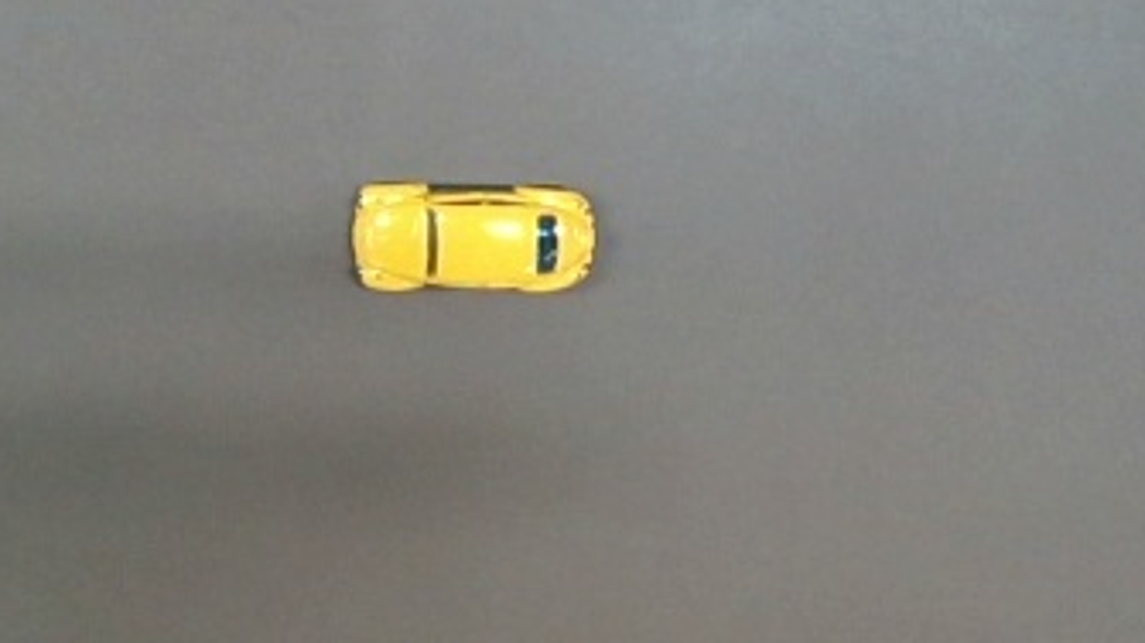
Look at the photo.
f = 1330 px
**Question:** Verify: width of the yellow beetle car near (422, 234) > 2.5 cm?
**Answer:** yep

